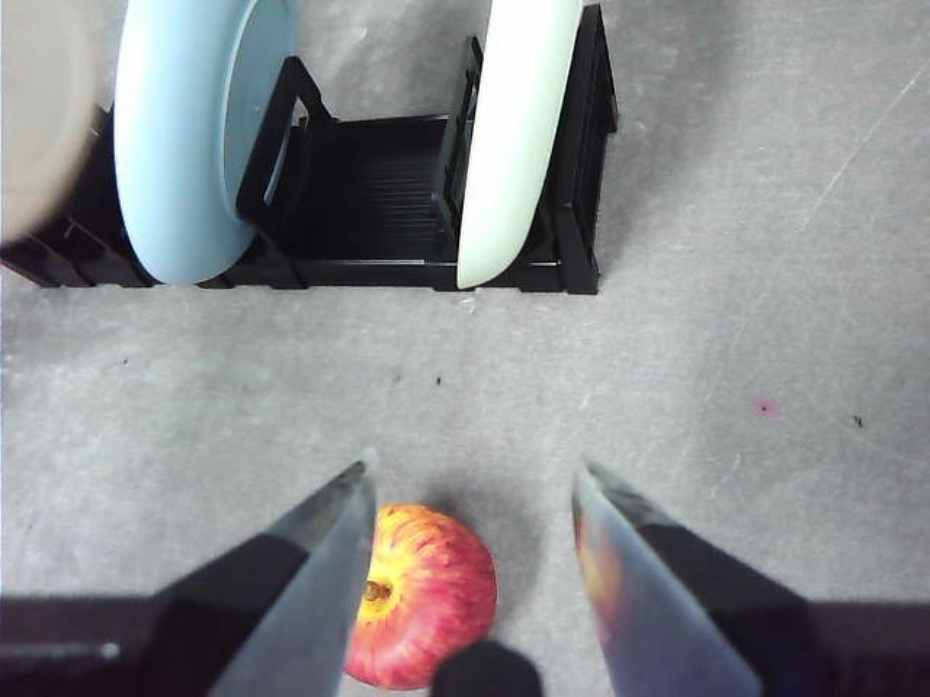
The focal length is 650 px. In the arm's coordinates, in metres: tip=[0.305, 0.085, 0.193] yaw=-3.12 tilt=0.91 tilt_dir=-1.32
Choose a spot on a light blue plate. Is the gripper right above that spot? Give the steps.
Light blue plate: pixel (201, 61)
Going straight down, the gripper lands at: (584, 600)
Offset right in the picture: about -0.121 m
Offset up in the picture: about 0.185 m
Picture right, in the arm's axes = (cos(yaw), sin(yaw)) = (cos(-3.12), sin(-3.12)) = (-1.000, -0.022)
Picture up, in the arm's axes = (-sin(yaw), cos(yaw)) = (0.022, -1.000)
Move = offset right * picture right + offset up * picture up = -0.121 * (-1.000, -0.022) + 0.185 * (0.022, -1.000) = (0.125, -0.182) m
Goal = tip + move = (0.305, 0.085) + (0.125, -0.182) = (0.430, -0.097) m
Distance to move = sqrt(0.125^2 + (-0.182)^2) = 0.221 m
Lined up (within 0.02 m)? 0.221 >= 0.02, so no
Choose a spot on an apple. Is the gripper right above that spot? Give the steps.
Apple: pixel (427, 609)
Going straight down, the gripper lands at: (584, 600)
Offset right in the picture: about -0.051 m
Offset up in the picture: about -0.010 m
Picture right, in the arm's axes = (cos(yaw), sin(yaw)) = (cos(-3.12), sin(-3.12)) = (-1.000, -0.022)
Picture up, in the arm's axes = (-sin(yaw), cos(yaw)) = (0.022, -1.000)
Move = offset right * picture right + offset up * picture up = -0.051 * (-1.000, -0.022) + (-0.010) * (0.022, -1.000) = (0.051, 0.011) m
Goal = tip + move = (0.305, 0.085) + (0.051, 0.011) = (0.356, 0.096) m
Distance to move = sqrt(0.051^2 + 0.011^2) = 0.052 m
Lined up (within 0.02 m)? 0.052 >= 0.02, so no
